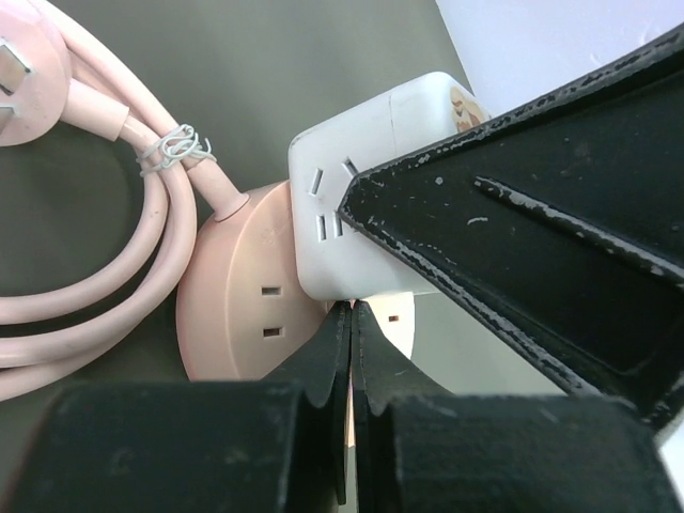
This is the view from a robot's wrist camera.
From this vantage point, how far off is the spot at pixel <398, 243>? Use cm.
It's 10.0 cm away.

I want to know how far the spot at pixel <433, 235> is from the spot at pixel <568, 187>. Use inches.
Roughly 1.1 in.

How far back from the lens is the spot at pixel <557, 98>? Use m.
It's roughly 0.079 m from the lens.

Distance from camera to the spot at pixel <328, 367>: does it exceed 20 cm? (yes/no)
no

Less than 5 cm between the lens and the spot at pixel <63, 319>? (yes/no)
no

